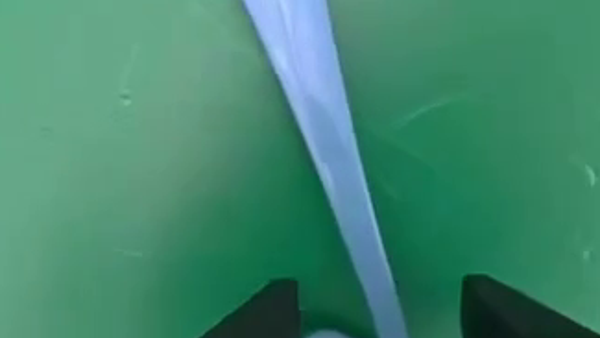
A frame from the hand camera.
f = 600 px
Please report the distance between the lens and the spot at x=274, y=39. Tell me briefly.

The distance between the lens and the spot at x=274, y=39 is 0.102 m.

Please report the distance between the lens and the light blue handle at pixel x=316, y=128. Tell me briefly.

The distance between the lens and the light blue handle at pixel x=316, y=128 is 0.103 m.

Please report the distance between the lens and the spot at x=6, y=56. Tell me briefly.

The distance between the lens and the spot at x=6, y=56 is 0.104 m.

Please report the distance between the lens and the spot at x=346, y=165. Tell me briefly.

The distance between the lens and the spot at x=346, y=165 is 0.103 m.

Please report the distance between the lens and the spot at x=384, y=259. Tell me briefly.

The distance between the lens and the spot at x=384, y=259 is 0.106 m.

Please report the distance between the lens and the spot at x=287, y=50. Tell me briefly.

The distance between the lens and the spot at x=287, y=50 is 0.102 m.

